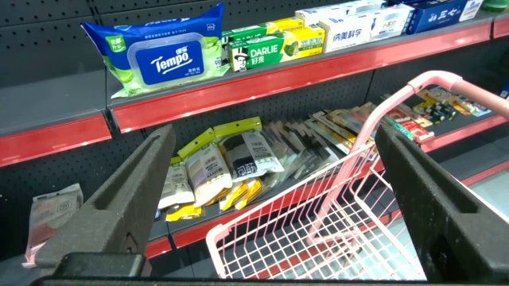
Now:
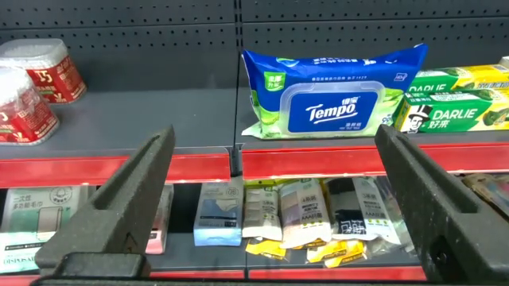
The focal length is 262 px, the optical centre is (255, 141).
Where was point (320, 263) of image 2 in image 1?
[231, 208]
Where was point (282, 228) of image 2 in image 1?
[193, 191]
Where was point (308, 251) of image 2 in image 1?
[220, 202]
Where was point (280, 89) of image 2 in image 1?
[124, 49]
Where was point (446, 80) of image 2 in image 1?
[259, 31]
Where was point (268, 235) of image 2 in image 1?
[182, 200]
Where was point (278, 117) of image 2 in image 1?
[133, 74]
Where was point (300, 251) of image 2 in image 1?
[214, 205]
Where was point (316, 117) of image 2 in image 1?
[162, 68]
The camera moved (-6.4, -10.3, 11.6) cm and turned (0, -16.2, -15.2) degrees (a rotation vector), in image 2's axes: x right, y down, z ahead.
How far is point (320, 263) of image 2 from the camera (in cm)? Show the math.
In image 1: (231, 208)
Lens distortion: small
Corrected for the turn = (231, 208) rotated by (0, 16.2, 15.2) degrees = (288, 209)
Disparity in y = 209 - 263 = -54 px
Pixels from centre = 209 - 141 = 68 px
Depth = (focal length · move down - pixels from centre · move ahead) / disparity = (262 · (-10.3) - 68 · 11.6) / (-54) = (-2698.6 - 788.8) / (-54) = -3487.4 / (-54) = 64.6 cm
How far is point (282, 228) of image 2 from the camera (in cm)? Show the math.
In image 1: (193, 191)
Lens distortion: small
Corrected for the turn = (193, 191) rotated by (0, 16.2, 15.2) degrees = (257, 182)
Disparity in y = 182 - 228 = -46 px
Pixels from centre = 182 - 141 = 41 px
Depth = (focal length · move down - pixels from centre · move ahead) / disparity = (262 · (-10.3) - 41 · 11.6) / (-46) = (-2698.6 - 475.6) / (-46) = -3174.2 / (-46) = 69.0 cm
